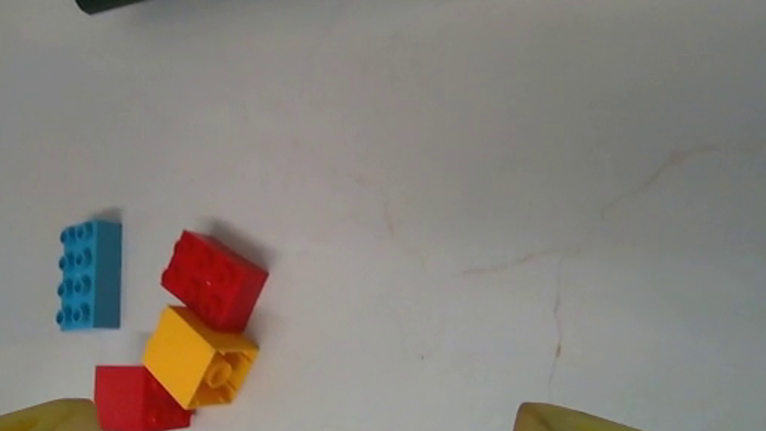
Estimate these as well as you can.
Input: Pushing it away from the image centre, which direction does the blue lego @ [89, 291] go: left or right?
Output: left
Input: Hit the blue lego @ [89, 291] sideways toward the farthest side edge of the frame. Which way is that, left or right?
Output: right
Input: Going by the picture, should the yellow lego @ [202, 365] be shifted left or right to make it less off-centre?
Output: right
Input: Would turning the camera left swing it away from or toward the yellow lego @ [202, 365]?
Output: toward
Input: Cropping slivers off the image's lower edge, which object is lost sooner, the blue lego @ [89, 291] or the yellow lego @ [202, 365]?
Output: the yellow lego
